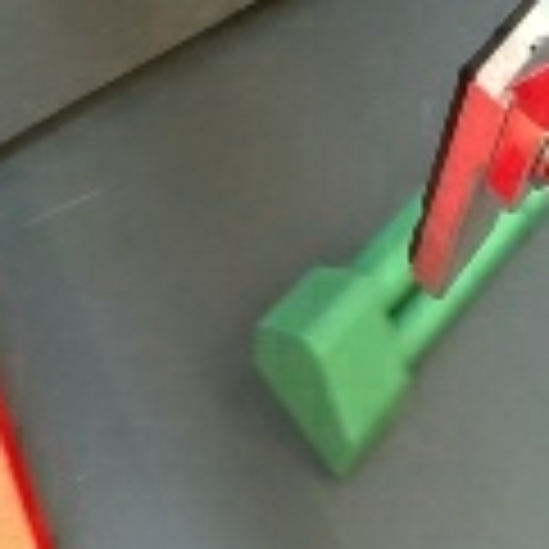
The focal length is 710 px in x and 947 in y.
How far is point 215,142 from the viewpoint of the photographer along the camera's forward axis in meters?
0.27

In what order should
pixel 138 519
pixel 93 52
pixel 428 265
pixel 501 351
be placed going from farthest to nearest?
pixel 93 52
pixel 501 351
pixel 138 519
pixel 428 265

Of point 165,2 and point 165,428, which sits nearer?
point 165,428

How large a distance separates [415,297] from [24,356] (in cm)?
12.8

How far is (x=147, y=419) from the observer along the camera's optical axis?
8.89 inches

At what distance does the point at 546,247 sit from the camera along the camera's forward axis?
26.2 cm

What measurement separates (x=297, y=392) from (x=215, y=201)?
0.07 m

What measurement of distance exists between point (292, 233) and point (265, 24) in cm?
8.0

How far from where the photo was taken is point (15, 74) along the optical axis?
9.96 inches

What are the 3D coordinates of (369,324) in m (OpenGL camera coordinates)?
(0.027, -0.010, -0.205)

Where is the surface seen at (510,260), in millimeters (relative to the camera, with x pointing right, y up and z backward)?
(83, 4, -259)

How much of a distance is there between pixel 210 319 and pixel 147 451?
0.131 feet

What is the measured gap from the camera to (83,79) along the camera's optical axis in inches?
10.41

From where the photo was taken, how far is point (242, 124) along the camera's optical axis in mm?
276

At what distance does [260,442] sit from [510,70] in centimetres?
14.5

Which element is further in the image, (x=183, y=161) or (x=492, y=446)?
(x=183, y=161)

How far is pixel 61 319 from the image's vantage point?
237mm

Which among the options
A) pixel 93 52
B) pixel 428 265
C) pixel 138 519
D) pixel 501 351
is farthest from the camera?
pixel 93 52

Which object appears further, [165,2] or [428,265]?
[165,2]

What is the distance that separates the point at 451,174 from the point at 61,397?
6.17 inches

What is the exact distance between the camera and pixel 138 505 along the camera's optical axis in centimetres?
21.5

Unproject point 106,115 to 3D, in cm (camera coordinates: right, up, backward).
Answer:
(-6.6, 4.7, -27.3)

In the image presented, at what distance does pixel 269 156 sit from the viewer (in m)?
0.27
